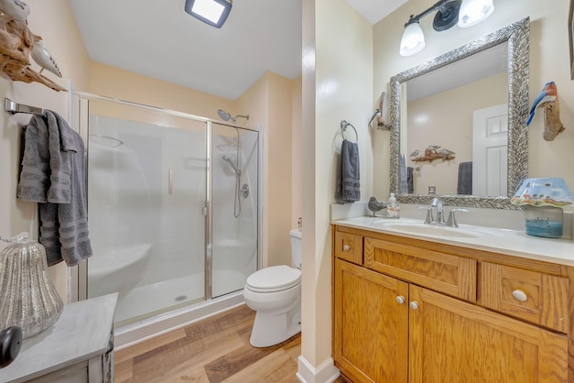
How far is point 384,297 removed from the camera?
0.97 meters

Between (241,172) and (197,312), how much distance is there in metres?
1.42

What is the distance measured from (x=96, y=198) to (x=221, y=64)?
1.68 meters

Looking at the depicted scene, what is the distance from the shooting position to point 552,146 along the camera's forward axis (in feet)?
3.03

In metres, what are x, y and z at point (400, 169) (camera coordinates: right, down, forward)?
(0.80, -0.16, 1.42)

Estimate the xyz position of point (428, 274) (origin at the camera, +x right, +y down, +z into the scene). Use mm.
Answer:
(587, 343, 841)

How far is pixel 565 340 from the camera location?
23.0 inches

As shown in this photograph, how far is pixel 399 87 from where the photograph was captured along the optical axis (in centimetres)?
143

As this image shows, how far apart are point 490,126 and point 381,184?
648mm

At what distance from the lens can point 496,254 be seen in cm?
69

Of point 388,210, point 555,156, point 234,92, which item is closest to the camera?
point 555,156

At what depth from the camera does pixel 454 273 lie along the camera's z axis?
0.78 metres

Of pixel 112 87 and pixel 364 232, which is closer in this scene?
pixel 364 232

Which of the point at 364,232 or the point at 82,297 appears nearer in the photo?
the point at 364,232

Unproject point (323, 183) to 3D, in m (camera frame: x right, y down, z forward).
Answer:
(0.22, -0.05, 1.20)

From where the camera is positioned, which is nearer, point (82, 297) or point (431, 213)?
point (431, 213)

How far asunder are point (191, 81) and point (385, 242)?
8.38ft

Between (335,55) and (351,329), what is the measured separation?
1.61 metres

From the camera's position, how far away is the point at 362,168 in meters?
1.50

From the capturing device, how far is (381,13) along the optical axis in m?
1.46

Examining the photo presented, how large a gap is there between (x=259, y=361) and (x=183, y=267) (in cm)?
122

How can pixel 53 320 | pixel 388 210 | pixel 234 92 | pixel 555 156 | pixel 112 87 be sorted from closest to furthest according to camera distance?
1. pixel 53 320
2. pixel 555 156
3. pixel 388 210
4. pixel 112 87
5. pixel 234 92

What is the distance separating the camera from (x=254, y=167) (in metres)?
2.30
